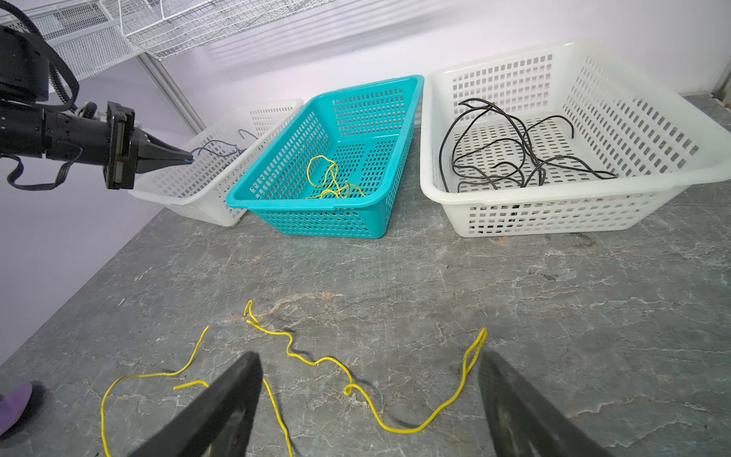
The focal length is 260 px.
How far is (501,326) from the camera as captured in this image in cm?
26.6

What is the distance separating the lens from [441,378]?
250 millimetres

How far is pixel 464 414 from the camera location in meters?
0.23

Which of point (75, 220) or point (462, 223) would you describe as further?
point (75, 220)

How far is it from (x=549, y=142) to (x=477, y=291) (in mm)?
288

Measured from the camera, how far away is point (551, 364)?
0.769 feet

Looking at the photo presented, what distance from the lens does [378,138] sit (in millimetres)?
588

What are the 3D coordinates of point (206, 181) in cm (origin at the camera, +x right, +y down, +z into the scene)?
(-41.2, -8.9, 64.7)

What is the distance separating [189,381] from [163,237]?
0.38 meters

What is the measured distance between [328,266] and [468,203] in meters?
0.22

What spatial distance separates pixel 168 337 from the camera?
0.38 meters

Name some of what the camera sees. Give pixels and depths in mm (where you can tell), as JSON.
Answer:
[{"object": "small yellow wire", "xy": [336, 165]}, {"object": "teal plastic basket", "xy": [301, 206], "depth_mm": 320}, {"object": "grey stone table", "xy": [514, 296], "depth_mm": 282}, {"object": "long thin yellow wire", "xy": [328, 358]}, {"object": "white plastic basket", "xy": [554, 193], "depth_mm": 228}]

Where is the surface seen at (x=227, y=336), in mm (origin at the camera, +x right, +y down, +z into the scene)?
(-196, 151, 352)

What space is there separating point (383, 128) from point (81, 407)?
0.64m

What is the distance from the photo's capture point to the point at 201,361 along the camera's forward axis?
0.34 metres

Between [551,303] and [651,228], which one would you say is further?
[651,228]

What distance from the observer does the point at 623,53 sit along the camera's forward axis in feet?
1.43

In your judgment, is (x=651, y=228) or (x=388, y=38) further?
(x=388, y=38)
